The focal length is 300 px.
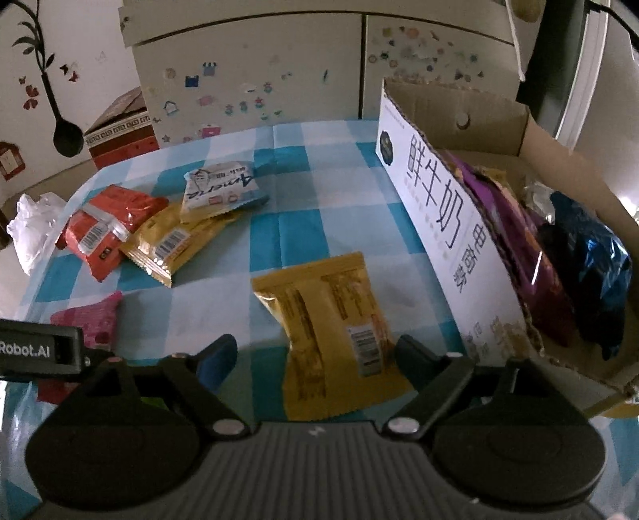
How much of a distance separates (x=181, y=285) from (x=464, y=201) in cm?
18.1

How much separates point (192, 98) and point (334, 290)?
298 millimetres

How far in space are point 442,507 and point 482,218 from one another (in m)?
0.124

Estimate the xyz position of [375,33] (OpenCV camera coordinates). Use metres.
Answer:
(0.068, -0.271, 0.257)

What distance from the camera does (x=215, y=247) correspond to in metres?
0.208

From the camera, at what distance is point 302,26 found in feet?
0.800

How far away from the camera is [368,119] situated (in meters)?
0.347

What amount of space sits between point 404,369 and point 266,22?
0.340 metres

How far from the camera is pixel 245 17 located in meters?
0.226

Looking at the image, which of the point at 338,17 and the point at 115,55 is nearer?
the point at 338,17

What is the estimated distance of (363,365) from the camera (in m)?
0.126

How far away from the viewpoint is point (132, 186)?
276 millimetres

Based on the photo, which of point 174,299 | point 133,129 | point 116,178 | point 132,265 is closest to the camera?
point 174,299

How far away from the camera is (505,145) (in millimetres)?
274

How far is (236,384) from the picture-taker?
0.145 metres

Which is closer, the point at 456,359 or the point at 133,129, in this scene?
the point at 456,359

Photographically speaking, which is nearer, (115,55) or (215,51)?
(215,51)

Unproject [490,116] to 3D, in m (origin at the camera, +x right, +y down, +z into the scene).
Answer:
(0.189, -0.167, 0.252)

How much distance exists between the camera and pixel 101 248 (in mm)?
193

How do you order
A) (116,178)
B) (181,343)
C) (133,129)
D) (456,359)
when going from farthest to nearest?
1. (133,129)
2. (116,178)
3. (181,343)
4. (456,359)

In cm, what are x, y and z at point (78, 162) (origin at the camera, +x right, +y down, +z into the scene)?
(-77.9, -35.1, 69.6)

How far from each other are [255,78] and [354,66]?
117mm

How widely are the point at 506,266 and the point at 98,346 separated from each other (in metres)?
0.229
